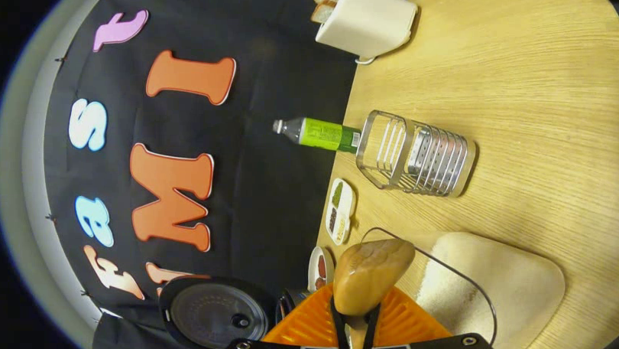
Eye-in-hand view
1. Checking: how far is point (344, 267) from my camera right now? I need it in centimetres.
Around 10.1 centimetres.
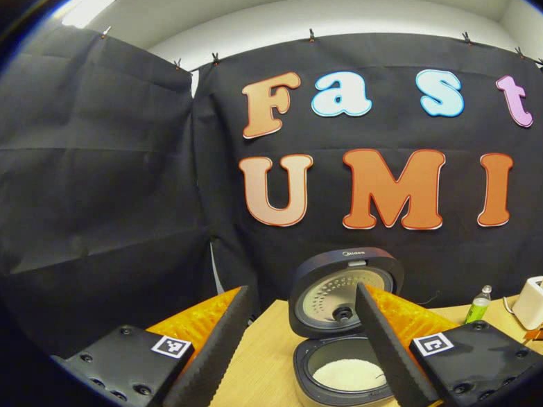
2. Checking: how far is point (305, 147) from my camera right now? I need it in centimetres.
Around 79.6 centimetres.
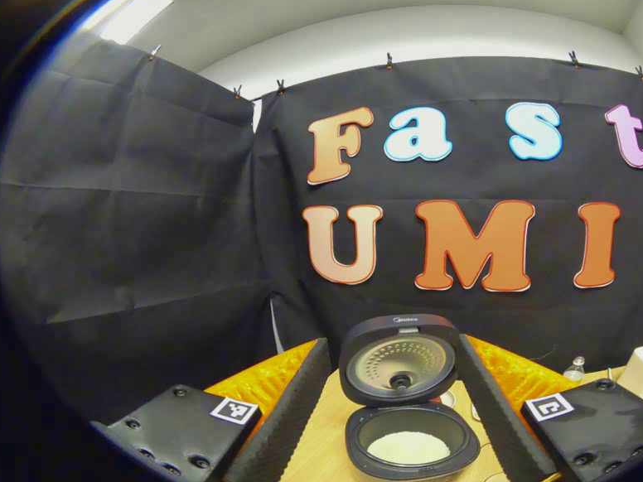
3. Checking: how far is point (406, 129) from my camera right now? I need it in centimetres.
Around 79.6 centimetres.
